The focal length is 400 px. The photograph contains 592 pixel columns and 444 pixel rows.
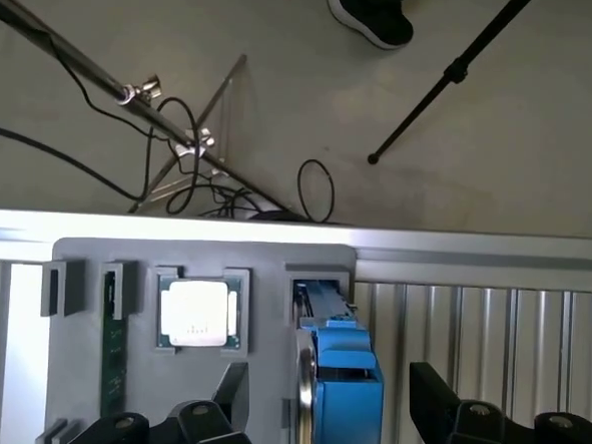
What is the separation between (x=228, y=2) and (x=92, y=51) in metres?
0.417

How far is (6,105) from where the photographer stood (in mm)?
1122

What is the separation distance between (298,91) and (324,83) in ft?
0.258

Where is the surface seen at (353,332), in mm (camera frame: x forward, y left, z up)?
(121, -18, -34)

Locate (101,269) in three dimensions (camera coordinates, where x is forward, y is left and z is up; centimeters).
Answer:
(24.5, 12.1, -2.9)

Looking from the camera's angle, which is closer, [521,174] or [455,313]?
[455,313]

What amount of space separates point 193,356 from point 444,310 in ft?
0.582

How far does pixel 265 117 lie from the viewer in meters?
1.118

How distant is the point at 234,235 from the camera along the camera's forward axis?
0.275m

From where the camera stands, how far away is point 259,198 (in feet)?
3.487

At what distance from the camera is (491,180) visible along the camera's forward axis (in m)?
1.121

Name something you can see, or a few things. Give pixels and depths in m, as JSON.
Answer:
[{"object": "slatted table", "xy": [520, 326], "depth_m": 0.278}, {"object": "grey holder", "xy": [90, 277], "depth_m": 0.268}, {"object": "disk", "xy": [342, 401], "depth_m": 0.118}]

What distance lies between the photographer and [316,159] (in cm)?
111.5

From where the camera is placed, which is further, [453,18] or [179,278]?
[453,18]

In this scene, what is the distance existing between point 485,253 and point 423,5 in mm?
1120

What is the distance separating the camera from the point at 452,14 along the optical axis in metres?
1.150

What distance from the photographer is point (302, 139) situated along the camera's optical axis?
1.117m

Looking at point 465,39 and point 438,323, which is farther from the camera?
point 465,39
